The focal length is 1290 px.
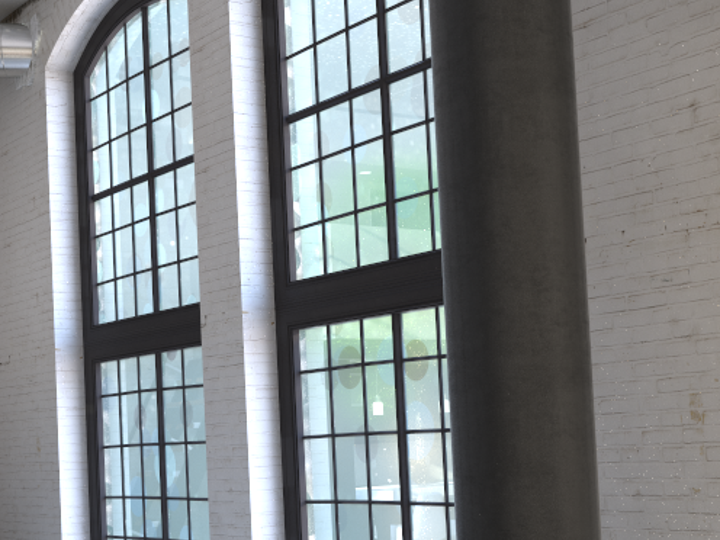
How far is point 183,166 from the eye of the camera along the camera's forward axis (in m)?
9.86

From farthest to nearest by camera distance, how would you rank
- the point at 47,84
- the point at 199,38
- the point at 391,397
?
1. the point at 47,84
2. the point at 199,38
3. the point at 391,397

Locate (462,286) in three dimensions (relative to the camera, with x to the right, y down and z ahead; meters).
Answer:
(0.37, 0.06, 4.59)

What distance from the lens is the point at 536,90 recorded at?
459cm

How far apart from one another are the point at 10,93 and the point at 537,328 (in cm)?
845

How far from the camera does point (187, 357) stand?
31.9 feet

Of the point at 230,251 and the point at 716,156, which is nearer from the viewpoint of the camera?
the point at 716,156

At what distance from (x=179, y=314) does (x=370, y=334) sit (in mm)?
2317

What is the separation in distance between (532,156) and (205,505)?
5.62 m

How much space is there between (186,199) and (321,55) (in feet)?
6.36

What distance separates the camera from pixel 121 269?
1066 cm

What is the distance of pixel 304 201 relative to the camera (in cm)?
854

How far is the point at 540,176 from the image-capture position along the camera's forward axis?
4.55 m

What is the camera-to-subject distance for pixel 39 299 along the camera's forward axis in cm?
1119

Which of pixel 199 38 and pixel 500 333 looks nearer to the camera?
pixel 500 333

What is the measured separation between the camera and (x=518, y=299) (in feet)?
14.7

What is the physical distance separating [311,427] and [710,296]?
11.7 ft

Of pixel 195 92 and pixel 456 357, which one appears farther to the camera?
pixel 195 92

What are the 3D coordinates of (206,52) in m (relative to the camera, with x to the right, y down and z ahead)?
(-1.05, -1.48, 8.99)

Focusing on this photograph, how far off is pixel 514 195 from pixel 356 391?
3.66 metres

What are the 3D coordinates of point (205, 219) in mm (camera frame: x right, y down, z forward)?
(-1064, -340, 8939)

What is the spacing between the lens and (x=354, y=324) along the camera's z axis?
8040 mm

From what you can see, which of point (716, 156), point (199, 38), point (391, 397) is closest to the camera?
point (716, 156)
